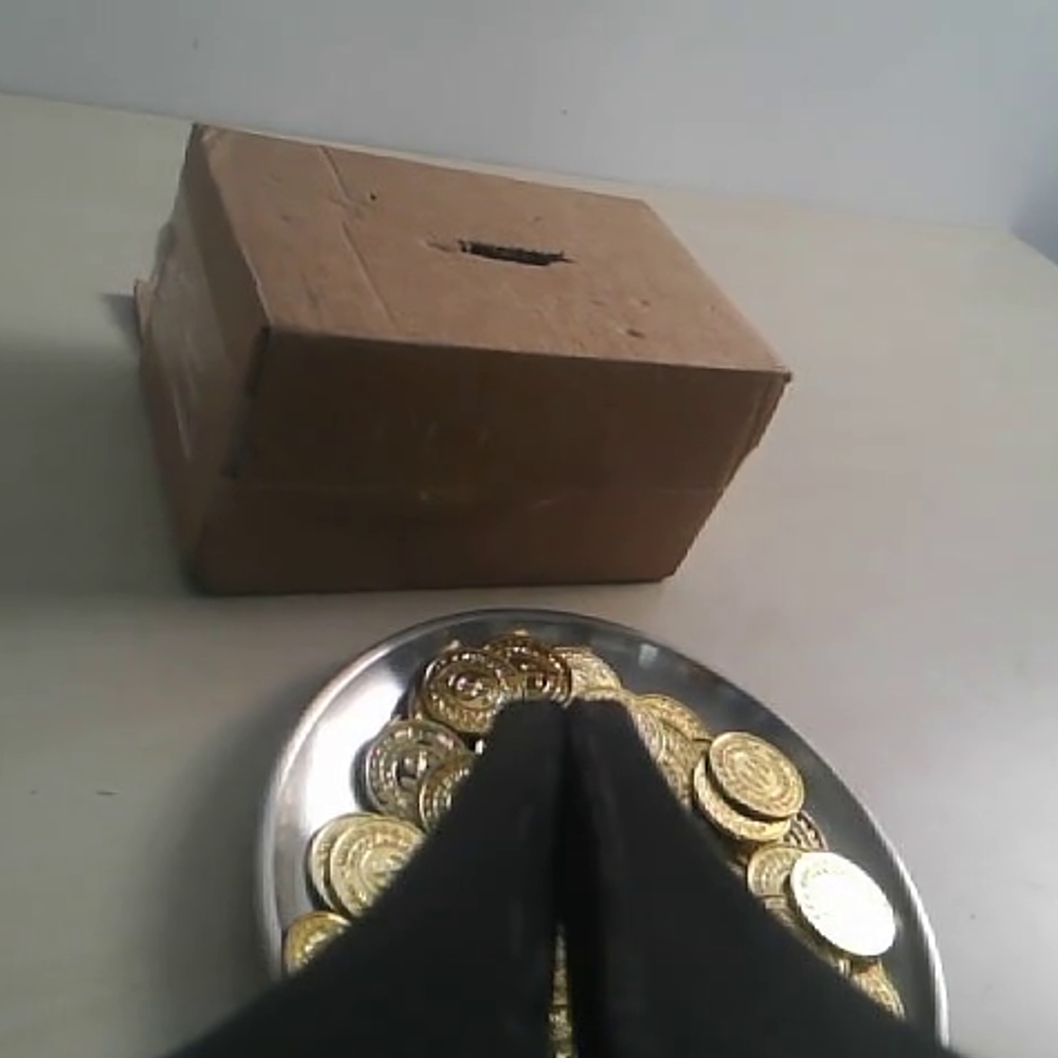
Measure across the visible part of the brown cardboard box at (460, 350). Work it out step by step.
Real size ≈ 16.6 cm
Edge pixels: (421, 585), (489, 178)
Size in the image = √((489 - 421)² + (585 - 178)²) = 413 px
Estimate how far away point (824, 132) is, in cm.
89.9
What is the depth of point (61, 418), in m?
0.407
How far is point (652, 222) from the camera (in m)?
0.470
